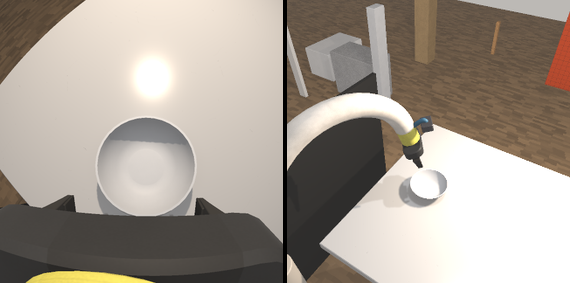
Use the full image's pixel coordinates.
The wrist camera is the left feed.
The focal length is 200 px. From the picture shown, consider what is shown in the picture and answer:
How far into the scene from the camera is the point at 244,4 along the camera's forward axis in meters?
0.357

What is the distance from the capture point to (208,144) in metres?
0.300

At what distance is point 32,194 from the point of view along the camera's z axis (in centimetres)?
29.3

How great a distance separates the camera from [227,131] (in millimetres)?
303

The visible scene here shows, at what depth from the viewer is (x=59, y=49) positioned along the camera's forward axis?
342 millimetres

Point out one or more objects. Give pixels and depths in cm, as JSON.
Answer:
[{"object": "bowl", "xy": [145, 165], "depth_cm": 29.3}]

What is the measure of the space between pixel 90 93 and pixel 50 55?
0.134 meters

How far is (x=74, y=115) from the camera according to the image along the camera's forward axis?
315mm

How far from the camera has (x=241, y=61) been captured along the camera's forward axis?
0.326m

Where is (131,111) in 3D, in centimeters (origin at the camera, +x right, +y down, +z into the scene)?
(-1.6, -4.9, 31.3)

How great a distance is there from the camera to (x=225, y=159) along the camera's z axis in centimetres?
29.5

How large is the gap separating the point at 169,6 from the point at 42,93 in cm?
32.0

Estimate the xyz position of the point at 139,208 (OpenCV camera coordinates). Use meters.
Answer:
(-0.003, 0.092, 0.258)

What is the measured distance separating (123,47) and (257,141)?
0.293m

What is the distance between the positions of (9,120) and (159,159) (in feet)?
0.950
